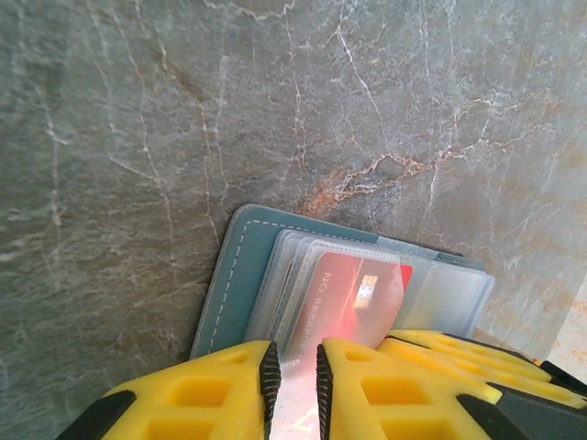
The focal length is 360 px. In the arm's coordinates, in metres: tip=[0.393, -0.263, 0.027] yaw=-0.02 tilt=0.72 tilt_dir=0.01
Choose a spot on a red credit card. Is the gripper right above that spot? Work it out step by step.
Red credit card: pixel (353, 293)
Spot straight below the gripper: (284, 346)
Error right in the picture ≈ 0.028 m
Error up in the picture ≈ 0.005 m
Picture right, in the arm's axes = (cos(yaw), sin(yaw)) = (cos(-0.02), sin(-0.02)) = (1.000, -0.020)
Picture up, in the arm's axes = (-sin(yaw), cos(yaw)) = (0.020, 1.000)
Move = error right × picture right + error up × picture up = 0.028 × (1.000, -0.020) + 0.005 × (0.020, 1.000) = (0.028, 0.004) m
Target = tip + move = (0.393, -0.263) + (0.028, 0.004) = (0.421, -0.259) m
Distance to move = √(0.028² + 0.004²) = 0.028 m
Lined up (within 0.02 m)? 0.028 ≥ 0.02, so no
